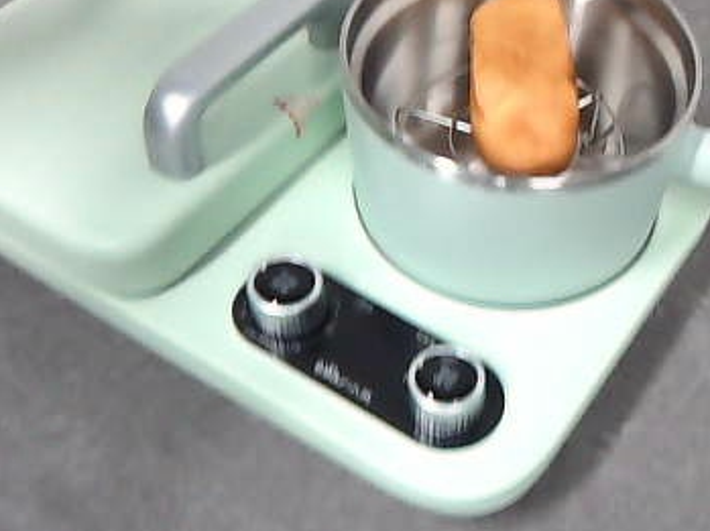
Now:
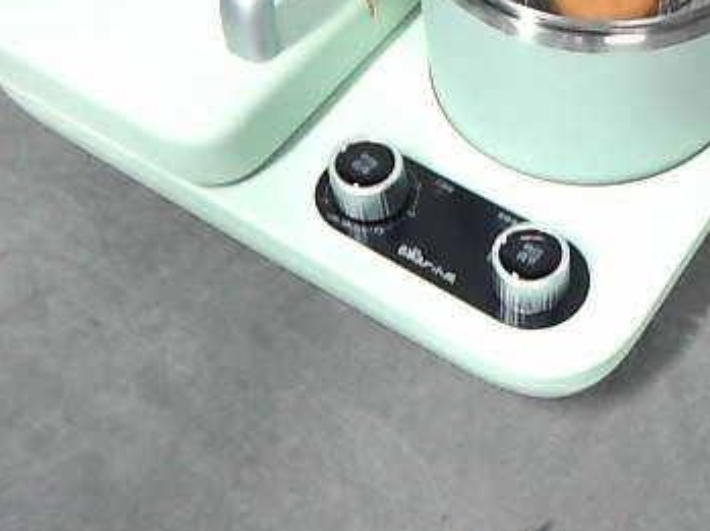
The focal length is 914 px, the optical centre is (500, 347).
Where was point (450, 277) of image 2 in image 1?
[366, 395]
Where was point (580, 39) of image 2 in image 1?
[500, 183]
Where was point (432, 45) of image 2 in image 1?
[356, 169]
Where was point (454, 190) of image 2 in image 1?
[373, 309]
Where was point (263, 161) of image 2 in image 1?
[180, 274]
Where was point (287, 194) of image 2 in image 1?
[204, 307]
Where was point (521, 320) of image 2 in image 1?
[435, 442]
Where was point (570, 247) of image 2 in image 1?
[486, 370]
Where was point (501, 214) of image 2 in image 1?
[418, 335]
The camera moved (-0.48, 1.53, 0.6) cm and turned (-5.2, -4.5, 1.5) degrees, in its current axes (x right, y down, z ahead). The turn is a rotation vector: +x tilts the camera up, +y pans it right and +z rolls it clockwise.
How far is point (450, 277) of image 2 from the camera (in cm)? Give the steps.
Same point in image 1: (366, 395)
Lens distortion: small
Without the rotation = (366, 395) rotated by (5.2, 4.5, -1.5) degrees = (439, 314)
Disparity in y = 314 - 277 = 37 px
Pixels from centre = 314 - 347 = -33 px
Depth = (focal length * move down - pixels from centre * move ahead) / disparity = (914 * 1.53 - (-33) * 0.6) / 37 = (1398.42 - (-19.8)) / 37 = 1418.22 / 37 = 38.3 cm
